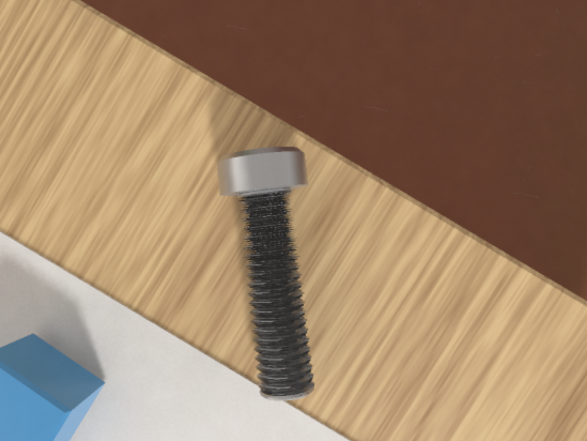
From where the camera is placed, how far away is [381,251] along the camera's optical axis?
205mm

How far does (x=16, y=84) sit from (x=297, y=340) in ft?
0.48

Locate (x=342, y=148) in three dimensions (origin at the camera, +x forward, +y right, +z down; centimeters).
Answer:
(101.0, 8.8, -13.2)

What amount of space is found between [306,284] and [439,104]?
34.30 inches

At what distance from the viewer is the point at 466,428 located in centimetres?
20.5

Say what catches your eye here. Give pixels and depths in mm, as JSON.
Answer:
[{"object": "block", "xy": [13, 411], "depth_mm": 174}, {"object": "bolt", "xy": [273, 265], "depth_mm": 183}]

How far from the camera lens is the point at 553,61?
1001 millimetres

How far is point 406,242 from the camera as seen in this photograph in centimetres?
20.5

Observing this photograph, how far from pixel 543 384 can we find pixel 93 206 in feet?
0.59

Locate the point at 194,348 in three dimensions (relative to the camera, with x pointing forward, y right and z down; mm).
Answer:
(205, -38, 49)

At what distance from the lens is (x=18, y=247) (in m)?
0.21

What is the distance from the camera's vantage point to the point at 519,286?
0.670ft

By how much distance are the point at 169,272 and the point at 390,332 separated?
8.6 centimetres

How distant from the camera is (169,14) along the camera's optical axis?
3.329 feet

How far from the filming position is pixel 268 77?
1.01 metres
